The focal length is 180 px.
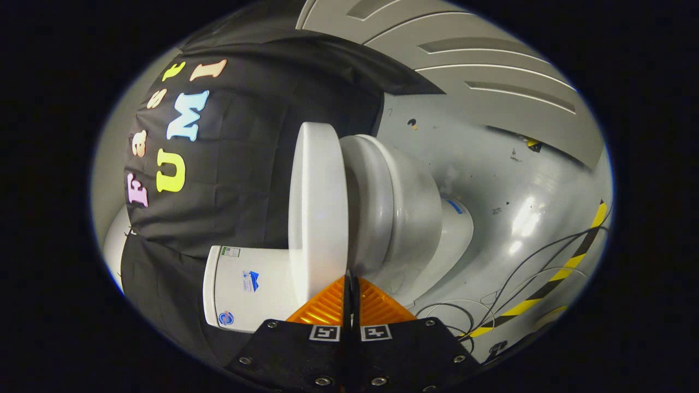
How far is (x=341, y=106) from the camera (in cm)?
89.2

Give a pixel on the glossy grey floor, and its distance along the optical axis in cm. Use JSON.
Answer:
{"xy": [491, 180], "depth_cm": 41.3}

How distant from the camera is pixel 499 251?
1.175ft

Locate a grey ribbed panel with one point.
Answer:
(480, 65)

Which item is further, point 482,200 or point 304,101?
point 304,101

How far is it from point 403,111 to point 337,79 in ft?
1.524

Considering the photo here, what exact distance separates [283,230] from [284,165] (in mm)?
490

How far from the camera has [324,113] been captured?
87.9cm

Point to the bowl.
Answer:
[415, 213]

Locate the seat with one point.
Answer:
[365,202]

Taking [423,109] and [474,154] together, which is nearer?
[474,154]

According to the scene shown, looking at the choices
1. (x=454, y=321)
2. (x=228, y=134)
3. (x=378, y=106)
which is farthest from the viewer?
(x=378, y=106)

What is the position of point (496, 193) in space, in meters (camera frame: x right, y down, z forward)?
(0.406, -0.035, 0.397)

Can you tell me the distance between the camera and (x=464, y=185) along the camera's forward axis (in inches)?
19.31

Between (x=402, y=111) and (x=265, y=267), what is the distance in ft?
3.200

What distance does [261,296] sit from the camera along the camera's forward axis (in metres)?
0.362

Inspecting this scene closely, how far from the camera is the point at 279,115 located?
807mm

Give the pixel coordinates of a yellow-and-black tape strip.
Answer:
[569, 265]

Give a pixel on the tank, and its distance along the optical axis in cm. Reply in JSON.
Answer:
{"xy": [246, 286], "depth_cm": 36.9}

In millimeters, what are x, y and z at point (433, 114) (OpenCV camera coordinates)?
(333, -435, 619)

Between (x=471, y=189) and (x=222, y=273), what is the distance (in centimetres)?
79.9

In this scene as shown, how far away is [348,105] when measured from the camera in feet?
2.956

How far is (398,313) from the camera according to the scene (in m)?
0.085
